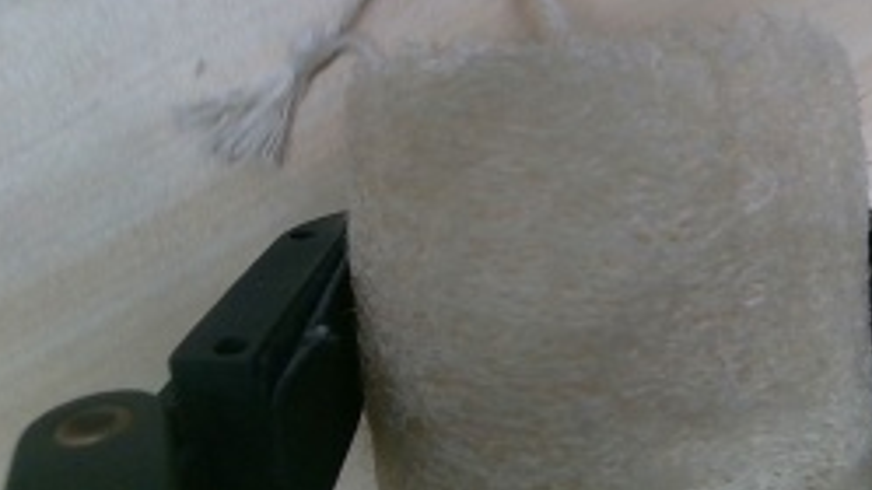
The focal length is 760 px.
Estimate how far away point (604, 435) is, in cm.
7.2
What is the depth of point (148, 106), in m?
0.109
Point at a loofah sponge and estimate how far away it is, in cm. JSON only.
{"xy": [611, 334], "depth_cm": 7.2}
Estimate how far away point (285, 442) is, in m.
0.069
